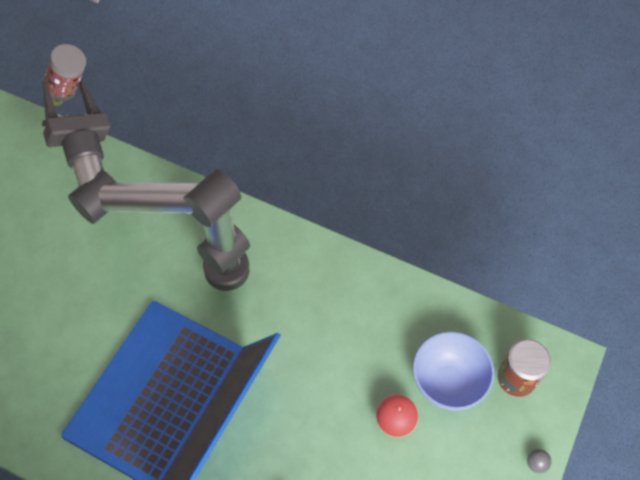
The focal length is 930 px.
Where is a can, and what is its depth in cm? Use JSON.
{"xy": [523, 368], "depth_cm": 160.9}
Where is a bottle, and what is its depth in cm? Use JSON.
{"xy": [64, 72], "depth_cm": 163.6}
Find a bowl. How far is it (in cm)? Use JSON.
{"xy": [453, 371], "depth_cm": 171.4}
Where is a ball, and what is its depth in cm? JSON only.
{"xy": [539, 461], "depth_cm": 160.4}
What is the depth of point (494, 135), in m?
2.797
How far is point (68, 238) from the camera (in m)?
1.822
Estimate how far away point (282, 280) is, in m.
1.793
